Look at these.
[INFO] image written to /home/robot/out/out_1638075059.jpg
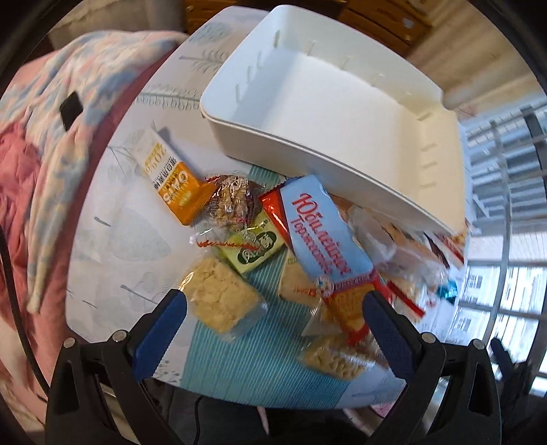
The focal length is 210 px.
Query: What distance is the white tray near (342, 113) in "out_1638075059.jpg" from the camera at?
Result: 0.237m
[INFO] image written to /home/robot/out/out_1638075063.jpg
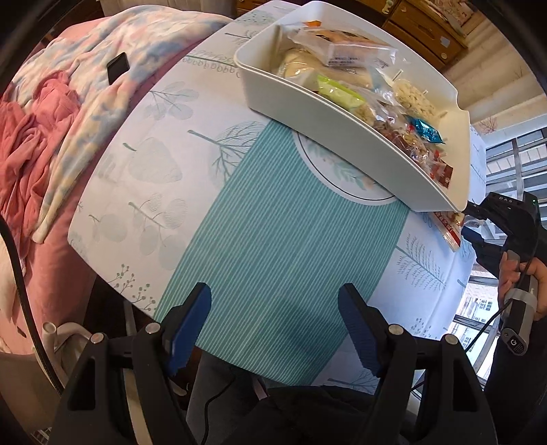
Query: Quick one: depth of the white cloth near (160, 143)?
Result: 0.230m
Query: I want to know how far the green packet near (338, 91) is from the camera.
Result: 0.156m
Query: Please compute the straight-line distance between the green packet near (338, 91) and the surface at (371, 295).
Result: 0.240m
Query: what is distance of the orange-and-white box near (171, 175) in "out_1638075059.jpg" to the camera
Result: 0.181m
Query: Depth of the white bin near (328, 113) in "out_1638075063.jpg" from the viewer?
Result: 0.174m
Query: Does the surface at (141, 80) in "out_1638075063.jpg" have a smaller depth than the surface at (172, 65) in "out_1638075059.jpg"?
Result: no
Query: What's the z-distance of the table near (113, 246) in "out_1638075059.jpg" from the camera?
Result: 0.186m
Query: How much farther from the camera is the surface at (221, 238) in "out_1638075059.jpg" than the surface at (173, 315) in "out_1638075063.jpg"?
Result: 0.123m
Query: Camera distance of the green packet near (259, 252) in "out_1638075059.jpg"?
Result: 0.191m
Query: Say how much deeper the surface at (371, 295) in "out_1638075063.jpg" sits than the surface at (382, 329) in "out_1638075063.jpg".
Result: 0.174m
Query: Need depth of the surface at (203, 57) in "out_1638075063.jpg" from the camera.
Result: 0.241m
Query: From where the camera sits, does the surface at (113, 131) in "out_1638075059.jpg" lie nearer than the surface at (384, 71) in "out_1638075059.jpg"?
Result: yes
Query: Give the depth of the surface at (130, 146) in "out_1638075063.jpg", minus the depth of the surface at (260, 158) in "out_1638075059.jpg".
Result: 0.044m
